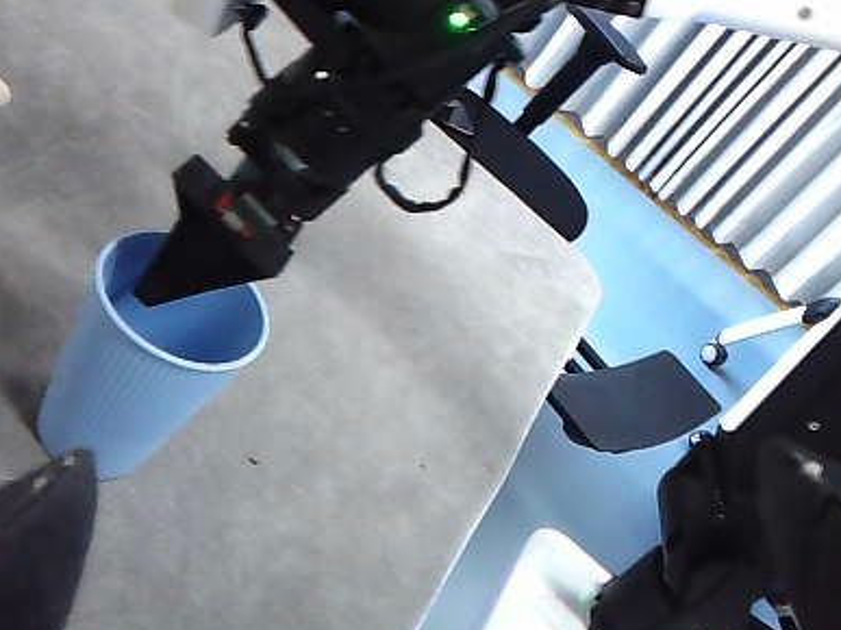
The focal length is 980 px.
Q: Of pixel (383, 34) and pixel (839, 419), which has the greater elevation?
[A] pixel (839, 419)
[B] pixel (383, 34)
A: [B]
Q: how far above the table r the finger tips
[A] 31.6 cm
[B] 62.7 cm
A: [A]
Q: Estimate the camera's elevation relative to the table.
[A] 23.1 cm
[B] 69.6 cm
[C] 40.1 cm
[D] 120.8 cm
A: [C]
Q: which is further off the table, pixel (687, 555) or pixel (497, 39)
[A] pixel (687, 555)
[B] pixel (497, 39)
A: [B]
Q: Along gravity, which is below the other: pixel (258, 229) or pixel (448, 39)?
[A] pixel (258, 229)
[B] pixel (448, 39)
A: [A]
